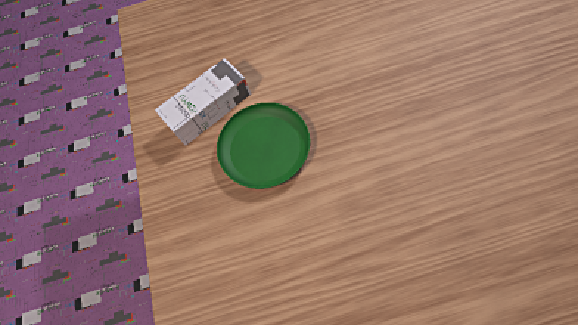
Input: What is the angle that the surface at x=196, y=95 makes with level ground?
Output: 0 degrees.
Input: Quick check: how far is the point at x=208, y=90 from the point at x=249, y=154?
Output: 139 mm.
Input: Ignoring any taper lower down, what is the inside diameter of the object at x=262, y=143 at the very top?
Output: 168 mm.
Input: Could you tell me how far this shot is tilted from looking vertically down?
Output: 25 degrees.
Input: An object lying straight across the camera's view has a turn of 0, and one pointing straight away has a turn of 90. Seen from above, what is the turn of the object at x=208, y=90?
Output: 40 degrees.
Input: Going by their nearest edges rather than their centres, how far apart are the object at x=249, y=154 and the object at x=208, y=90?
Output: 26 mm.
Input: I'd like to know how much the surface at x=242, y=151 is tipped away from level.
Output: 0 degrees.
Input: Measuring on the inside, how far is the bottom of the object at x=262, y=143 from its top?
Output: 19 mm.
